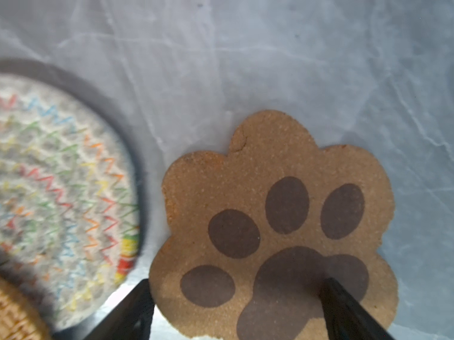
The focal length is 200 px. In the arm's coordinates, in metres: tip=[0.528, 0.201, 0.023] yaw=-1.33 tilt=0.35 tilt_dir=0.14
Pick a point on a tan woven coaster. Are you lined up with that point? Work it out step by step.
Tan woven coaster: pixel (3, 327)
Going straight down, the gripper lands at: (239, 287)
Gap right in the picture ≈ -0.099 m
Gap up in the picture ≈ -0.008 m
Picture right, in the arm's axes = (cos(yaw), sin(yaw)) = (cos(-1.33), sin(-1.33)) = (0.238, -0.971)
Picture up, in the arm's axes = (-sin(yaw), cos(yaw)) = (0.971, 0.238)
Move = gap right × picture right + gap up × picture up = -0.099 × (0.238, -0.971) + (-0.008) × (0.971, 0.238) = (-0.031, 0.094) m
Target = tip + move = (0.528, 0.201) + (-0.031, 0.094) = (0.497, 0.295) m
Distance to move = √((-0.031)² + 0.094²) = 0.099 m
Lined up (within 0.02 m)? 0.099 ≥ 0.02, so no
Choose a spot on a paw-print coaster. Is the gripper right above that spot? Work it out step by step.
Paw-print coaster: pixel (281, 211)
Going straight down, the gripper lands at: (239, 287)
Gap right in the picture ≈ 0.020 m
Gap up in the picture ≈ 0.034 m
Picture right, in the arm's axes = (cos(yaw), sin(yaw)) = (cos(-1.33), sin(-1.33)) = (0.238, -0.971)
Picture up, in the arm's axes = (-sin(yaw), cos(yaw)) = (0.971, 0.238)
Move = gap right × picture right + gap up × picture up = 0.020 × (0.238, -0.971) + 0.034 × (0.971, 0.238) = (0.038, -0.011) m
Target = tip + move = (0.528, 0.201) + (0.038, -0.011) = (0.566, 0.190) m
Distance to move = √(0.038² + (-0.011)²) = 0.040 m
Lined up (within 0.02 m)? 0.040 ≥ 0.02, so no
